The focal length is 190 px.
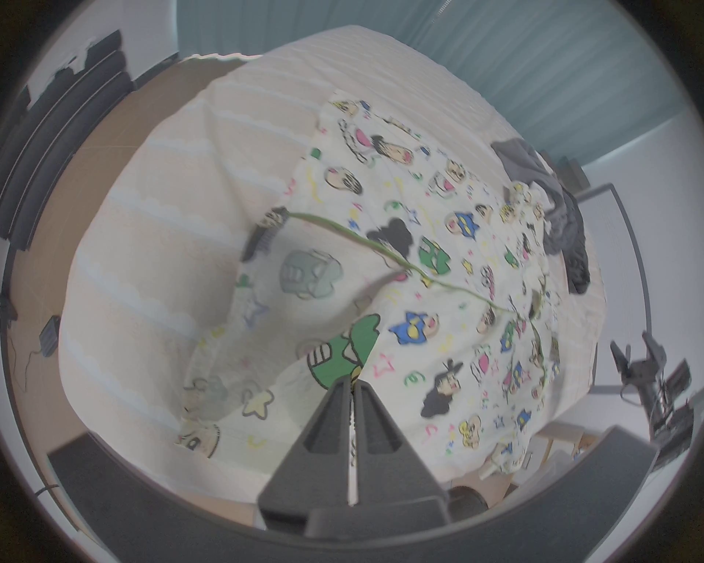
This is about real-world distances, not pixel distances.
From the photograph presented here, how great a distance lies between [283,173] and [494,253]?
0.967 feet

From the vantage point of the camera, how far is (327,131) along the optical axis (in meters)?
0.19

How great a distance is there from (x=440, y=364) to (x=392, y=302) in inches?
3.47

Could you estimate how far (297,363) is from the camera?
123mm

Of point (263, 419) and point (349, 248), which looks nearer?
point (263, 419)

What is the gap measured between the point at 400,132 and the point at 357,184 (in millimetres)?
154

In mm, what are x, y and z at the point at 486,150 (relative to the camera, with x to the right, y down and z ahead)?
(341, -331, 355)

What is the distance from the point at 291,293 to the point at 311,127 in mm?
203

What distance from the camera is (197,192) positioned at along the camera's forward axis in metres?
0.13

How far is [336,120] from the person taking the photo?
0.19m

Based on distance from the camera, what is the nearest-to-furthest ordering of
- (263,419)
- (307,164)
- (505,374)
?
(263,419) → (307,164) → (505,374)

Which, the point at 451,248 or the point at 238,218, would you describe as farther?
the point at 451,248

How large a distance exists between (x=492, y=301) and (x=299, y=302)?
0.792ft

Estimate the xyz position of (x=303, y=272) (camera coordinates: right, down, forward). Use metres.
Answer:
(-0.037, -0.007, 0.142)

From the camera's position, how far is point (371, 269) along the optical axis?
6.18 inches

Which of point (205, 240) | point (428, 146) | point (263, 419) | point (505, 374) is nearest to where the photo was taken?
point (263, 419)

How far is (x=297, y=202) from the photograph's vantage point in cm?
15.3

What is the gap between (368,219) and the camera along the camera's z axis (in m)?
0.17

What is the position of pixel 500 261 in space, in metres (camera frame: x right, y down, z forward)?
(0.223, -0.029, 0.239)

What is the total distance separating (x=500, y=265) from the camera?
0.24 meters

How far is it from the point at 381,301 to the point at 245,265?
4.22 inches

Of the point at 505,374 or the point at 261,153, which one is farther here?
the point at 505,374

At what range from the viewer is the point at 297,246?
0.14 meters
